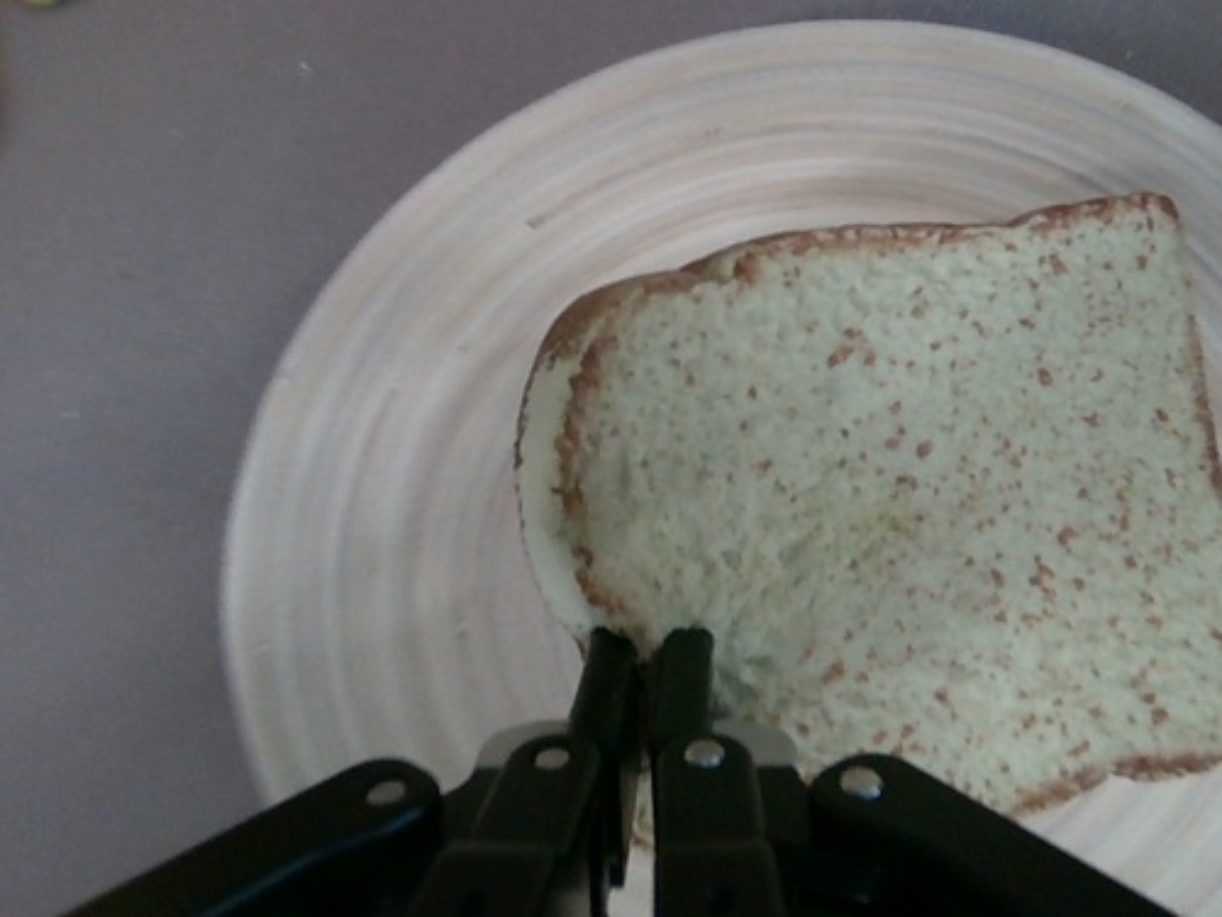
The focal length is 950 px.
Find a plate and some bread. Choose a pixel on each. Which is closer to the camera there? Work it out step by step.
Plate: at (391, 630), depth ≈ 24.7 cm
Bread: at (906, 459), depth ≈ 16.7 cm
Compare the depths: 16.7 < 24.7
Closer: bread
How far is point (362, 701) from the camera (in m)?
0.249
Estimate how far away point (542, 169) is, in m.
0.213
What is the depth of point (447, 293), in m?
0.222
